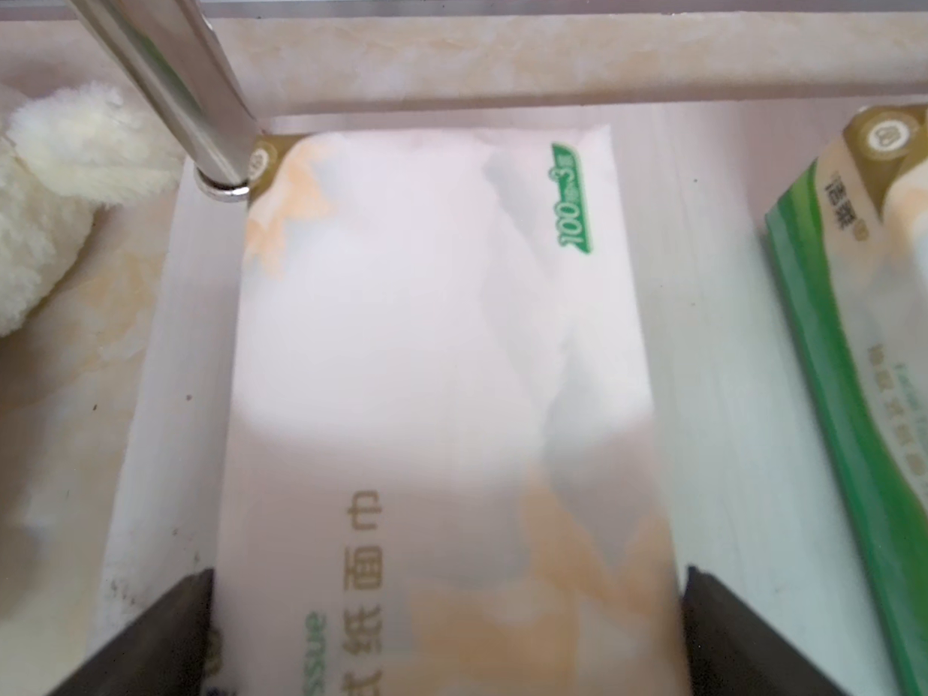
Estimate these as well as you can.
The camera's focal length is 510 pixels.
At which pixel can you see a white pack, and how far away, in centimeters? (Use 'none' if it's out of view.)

x=432, y=337, 9.9 centimeters

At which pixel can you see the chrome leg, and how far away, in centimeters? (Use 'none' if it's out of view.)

x=139, y=24, 12.4 centimeters

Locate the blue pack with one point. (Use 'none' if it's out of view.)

none

